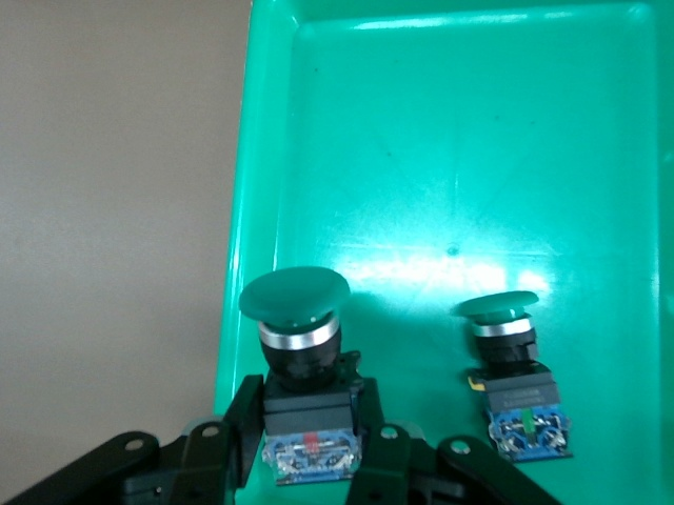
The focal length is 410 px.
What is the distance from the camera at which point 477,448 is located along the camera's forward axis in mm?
107

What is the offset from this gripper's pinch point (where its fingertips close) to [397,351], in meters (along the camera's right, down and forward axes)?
(0.044, -0.004, 0.069)

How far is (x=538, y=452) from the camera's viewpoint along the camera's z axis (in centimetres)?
19.0

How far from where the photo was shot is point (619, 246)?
0.717 ft

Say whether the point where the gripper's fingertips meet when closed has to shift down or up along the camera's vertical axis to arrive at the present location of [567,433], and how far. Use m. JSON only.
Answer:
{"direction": "down", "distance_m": 0.025}

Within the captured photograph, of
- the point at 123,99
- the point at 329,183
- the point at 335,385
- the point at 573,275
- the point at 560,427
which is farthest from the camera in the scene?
the point at 123,99

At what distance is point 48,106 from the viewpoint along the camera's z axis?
0.979ft

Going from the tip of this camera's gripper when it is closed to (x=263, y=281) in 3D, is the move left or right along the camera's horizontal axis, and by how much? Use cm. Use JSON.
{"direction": "left", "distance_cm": 2.0}

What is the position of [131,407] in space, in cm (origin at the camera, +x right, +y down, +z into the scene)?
(-13.3, 9.8, 25.8)

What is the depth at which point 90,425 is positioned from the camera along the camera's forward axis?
262 mm

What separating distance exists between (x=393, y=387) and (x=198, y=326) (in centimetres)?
12.6

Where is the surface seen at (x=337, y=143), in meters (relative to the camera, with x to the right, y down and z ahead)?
(-0.001, -0.069, 0.255)

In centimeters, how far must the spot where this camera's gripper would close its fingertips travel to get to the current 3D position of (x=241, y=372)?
8.1

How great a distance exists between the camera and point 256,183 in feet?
0.79

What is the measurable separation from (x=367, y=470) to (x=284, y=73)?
0.780 feet

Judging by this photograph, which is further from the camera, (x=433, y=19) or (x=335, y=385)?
(x=433, y=19)

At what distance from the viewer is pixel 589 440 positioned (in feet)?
0.69

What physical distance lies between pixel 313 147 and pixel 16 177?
0.735ft

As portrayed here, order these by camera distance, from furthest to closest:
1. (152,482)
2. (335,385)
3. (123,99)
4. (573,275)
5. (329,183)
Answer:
(123,99) → (329,183) → (573,275) → (335,385) → (152,482)

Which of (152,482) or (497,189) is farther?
(497,189)

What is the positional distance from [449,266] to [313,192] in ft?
0.31

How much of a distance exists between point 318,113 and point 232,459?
20.8cm

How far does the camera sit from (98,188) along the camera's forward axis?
28.2 cm

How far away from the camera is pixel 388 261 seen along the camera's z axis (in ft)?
0.79

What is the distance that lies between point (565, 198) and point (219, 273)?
209 millimetres

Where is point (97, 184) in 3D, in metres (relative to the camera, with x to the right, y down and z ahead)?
(-0.169, -0.049, 0.282)

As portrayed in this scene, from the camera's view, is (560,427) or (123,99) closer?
(560,427)
